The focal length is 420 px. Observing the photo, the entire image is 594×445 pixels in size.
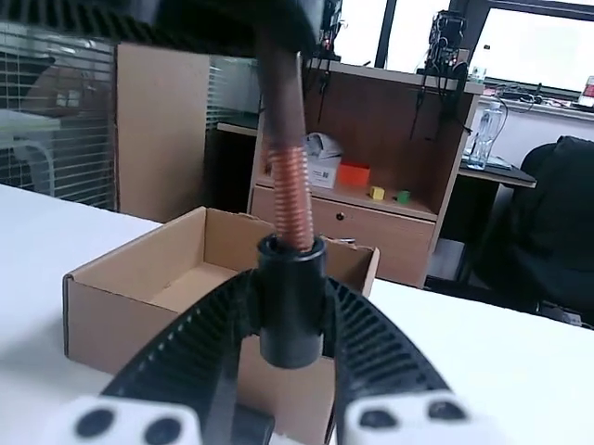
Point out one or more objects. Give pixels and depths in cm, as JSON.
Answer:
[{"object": "sleeve", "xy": [292, 279], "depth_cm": 12.2}, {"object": "cardboard box", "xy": [103, 316], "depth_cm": 24.9}]

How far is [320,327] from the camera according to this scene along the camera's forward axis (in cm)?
13.3

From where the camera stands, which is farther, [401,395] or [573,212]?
[573,212]

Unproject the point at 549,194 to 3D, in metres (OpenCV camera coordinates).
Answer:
(0.997, -0.116, 1.709)

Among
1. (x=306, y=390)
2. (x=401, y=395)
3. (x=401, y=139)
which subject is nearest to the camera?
(x=401, y=395)

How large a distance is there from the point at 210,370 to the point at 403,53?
2189 millimetres

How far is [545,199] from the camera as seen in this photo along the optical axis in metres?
1.72

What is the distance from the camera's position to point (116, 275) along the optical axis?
29.1cm

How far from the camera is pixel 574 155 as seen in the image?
1.69 m

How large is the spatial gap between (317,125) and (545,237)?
1038 millimetres

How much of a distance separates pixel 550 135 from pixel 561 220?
626 mm

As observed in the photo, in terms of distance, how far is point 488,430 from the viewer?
7.4 cm

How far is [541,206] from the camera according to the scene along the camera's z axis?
1.72 metres

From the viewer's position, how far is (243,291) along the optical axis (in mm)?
121

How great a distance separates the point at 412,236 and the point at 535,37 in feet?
5.04

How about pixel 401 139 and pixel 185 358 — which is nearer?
pixel 185 358

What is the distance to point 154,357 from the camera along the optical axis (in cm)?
9.3

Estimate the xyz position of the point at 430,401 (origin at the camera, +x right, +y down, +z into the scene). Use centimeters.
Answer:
(2.4, 3.4, 8.0)
